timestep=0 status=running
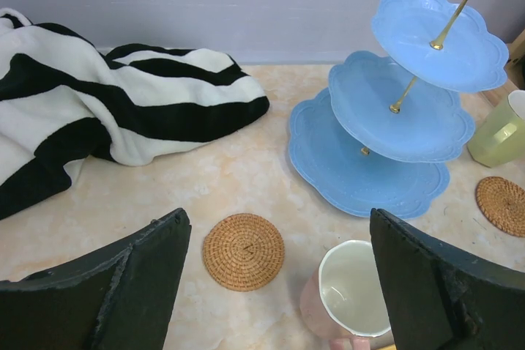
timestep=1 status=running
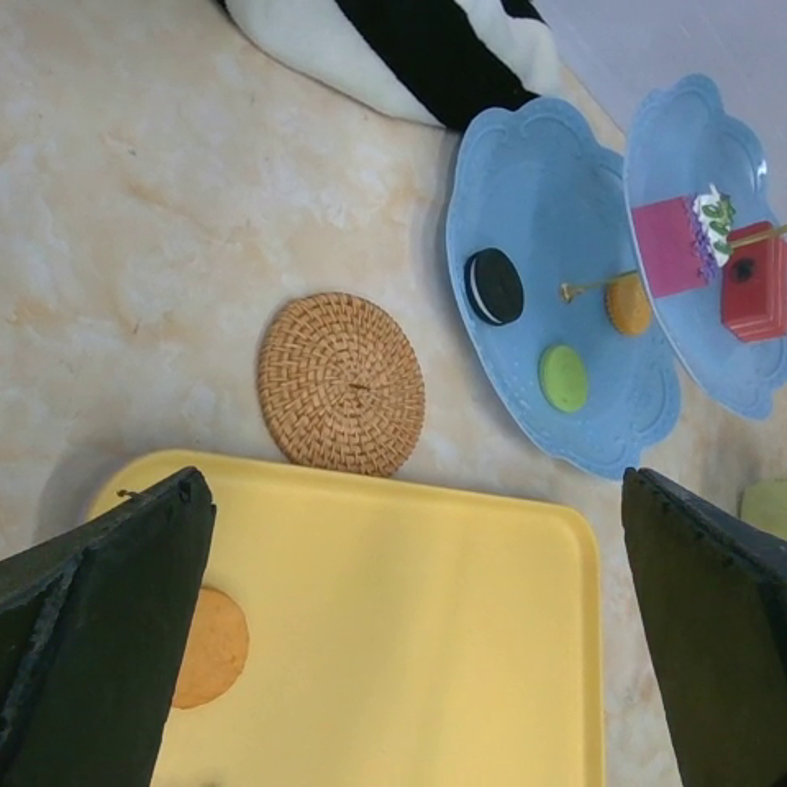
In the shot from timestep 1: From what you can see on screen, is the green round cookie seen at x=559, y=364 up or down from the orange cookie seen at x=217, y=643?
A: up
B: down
A
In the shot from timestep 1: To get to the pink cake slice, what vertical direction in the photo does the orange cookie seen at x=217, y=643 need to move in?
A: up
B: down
A
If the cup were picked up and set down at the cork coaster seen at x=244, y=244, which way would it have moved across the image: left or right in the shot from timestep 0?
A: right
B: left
B
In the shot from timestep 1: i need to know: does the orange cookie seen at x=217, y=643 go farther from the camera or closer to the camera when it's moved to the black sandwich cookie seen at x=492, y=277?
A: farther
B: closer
A
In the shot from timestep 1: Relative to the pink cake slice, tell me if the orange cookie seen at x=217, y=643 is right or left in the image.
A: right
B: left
B
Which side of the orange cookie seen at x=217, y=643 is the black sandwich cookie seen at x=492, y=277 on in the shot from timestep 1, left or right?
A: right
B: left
A
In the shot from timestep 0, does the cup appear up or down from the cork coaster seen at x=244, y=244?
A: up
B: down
A
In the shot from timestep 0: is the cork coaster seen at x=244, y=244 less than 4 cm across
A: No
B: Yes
A
